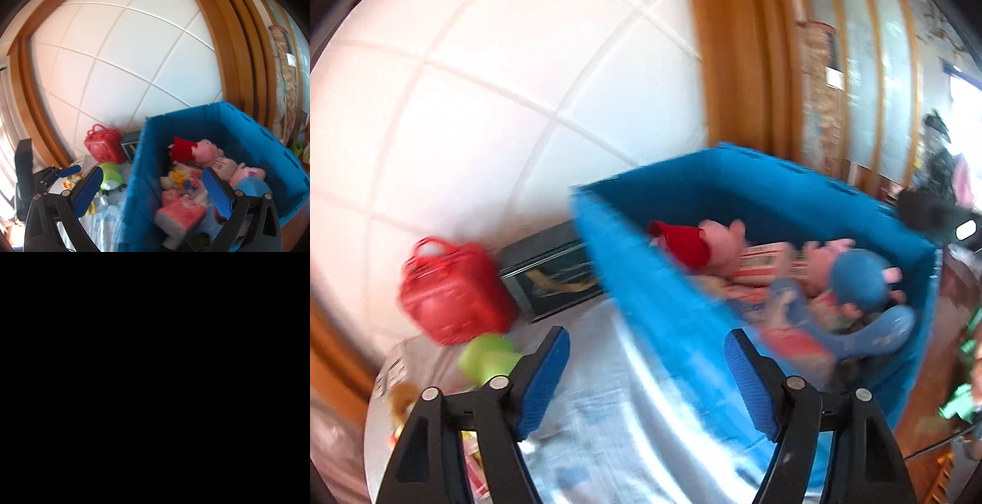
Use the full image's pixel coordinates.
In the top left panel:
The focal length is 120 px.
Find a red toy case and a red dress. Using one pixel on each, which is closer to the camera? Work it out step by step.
Red toy case: pixel (104, 148), depth ≈ 68.9 cm
Red dress: pixel (191, 150), depth ≈ 44.8 cm
Depths: 44.8 < 68.9
Closer: red dress
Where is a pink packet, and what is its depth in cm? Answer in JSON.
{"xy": [180, 211], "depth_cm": 22.5}
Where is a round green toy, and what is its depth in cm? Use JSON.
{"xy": [110, 175], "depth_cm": 57.5}
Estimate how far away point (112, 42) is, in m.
0.570
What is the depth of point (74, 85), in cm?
70.2
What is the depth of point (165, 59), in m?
0.618
